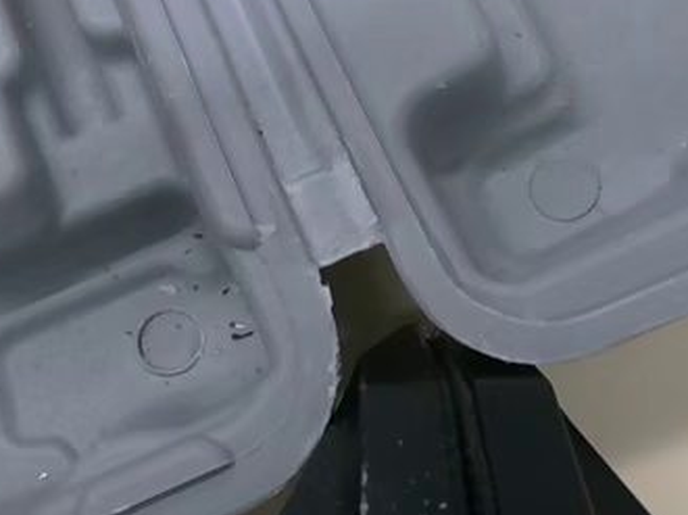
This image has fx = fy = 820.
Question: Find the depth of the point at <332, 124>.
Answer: About 85 millimetres.

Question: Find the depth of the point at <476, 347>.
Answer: About 76 millimetres.

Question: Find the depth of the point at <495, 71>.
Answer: About 89 millimetres.

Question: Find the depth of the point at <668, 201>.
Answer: About 89 millimetres.

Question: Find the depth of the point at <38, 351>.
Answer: About 99 millimetres.

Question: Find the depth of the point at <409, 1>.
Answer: About 89 millimetres.

